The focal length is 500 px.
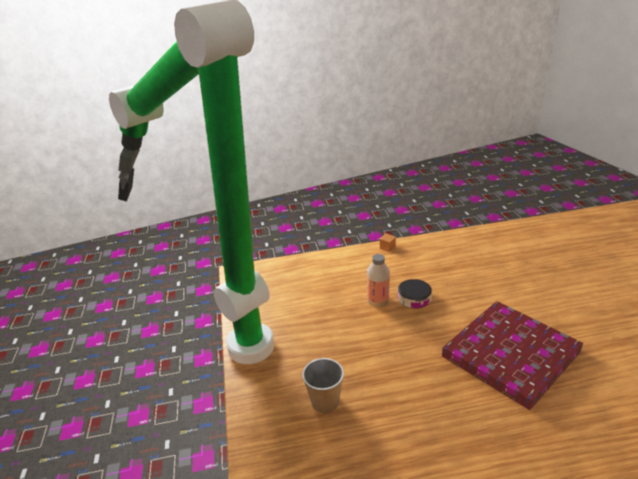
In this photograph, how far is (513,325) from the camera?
1.142 m

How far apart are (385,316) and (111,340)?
1626mm

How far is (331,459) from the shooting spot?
3.015 feet

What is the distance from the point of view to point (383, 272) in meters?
1.218

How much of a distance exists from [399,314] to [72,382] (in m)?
1.609

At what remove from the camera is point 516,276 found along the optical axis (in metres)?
1.338

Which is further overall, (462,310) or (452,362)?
(462,310)

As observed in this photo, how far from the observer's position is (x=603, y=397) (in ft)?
3.273

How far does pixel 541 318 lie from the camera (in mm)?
1199

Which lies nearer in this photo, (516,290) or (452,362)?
(452,362)

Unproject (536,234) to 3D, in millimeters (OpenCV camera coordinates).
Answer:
(650, -16, 1504)

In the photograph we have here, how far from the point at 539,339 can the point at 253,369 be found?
2.075 feet

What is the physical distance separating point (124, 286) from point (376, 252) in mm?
1757

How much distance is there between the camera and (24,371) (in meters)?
2.225

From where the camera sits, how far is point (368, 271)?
4.056ft

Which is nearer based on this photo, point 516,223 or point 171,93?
point 171,93

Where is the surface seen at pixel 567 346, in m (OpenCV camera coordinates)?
(0.532, 0.230, 1.077)
